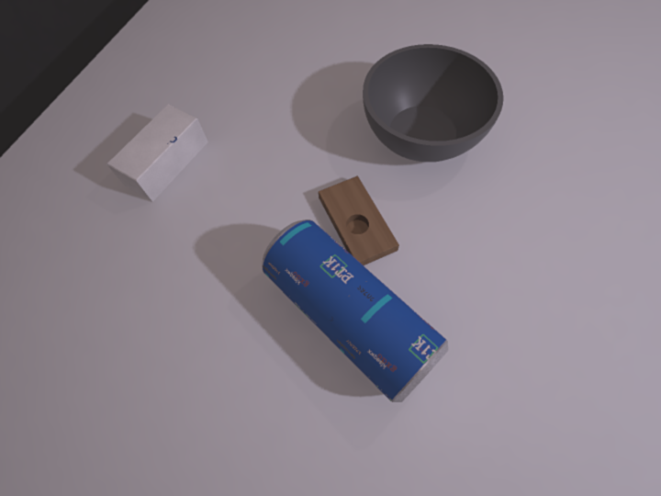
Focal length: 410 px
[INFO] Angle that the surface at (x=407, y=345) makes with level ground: 1 degree
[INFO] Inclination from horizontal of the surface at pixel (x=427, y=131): 0 degrees
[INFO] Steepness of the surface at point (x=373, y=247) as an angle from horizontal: 0 degrees
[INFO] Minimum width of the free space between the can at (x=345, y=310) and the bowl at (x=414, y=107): 9.3 cm
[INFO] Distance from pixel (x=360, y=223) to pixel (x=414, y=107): 13.9 cm
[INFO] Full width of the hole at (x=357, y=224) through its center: 1.9 cm
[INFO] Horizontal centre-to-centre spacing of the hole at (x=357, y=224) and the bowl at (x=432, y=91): 12.2 cm
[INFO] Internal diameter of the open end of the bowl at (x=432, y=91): 10.6 cm
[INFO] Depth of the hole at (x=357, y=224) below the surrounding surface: 0.9 cm
